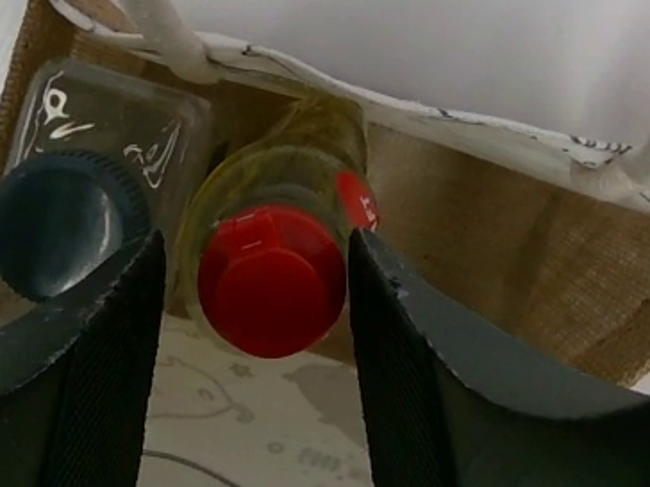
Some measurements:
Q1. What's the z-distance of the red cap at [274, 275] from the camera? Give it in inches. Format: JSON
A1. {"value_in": 5.0}

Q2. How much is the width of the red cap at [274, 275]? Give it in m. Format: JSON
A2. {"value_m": 0.028}

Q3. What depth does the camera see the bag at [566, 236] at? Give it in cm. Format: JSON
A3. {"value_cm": 28.0}

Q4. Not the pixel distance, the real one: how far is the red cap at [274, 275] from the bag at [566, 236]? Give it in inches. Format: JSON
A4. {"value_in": 7.6}

